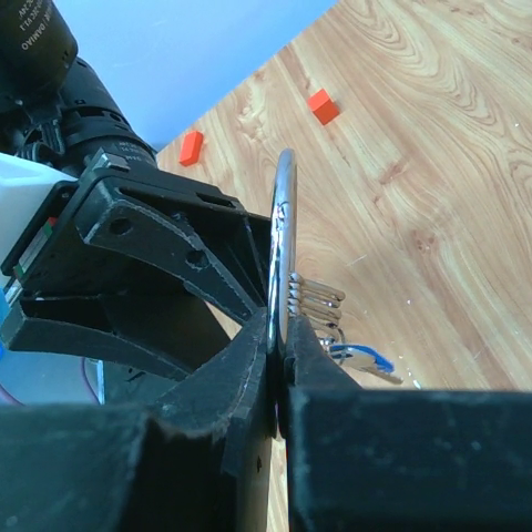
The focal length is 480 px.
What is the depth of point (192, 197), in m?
0.193
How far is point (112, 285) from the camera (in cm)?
20.7
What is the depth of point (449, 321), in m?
0.376
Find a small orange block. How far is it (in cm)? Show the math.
Location: (190, 155)
Opposite edges: (187, 165), (195, 130)
Span in the image = √((195 - 187)² + (165 - 130)²) = 36 px
True span ≈ 5.4 cm
Depth = focal length · true span / span in the image = 480 · 5.4 / 36 = 72.0 cm
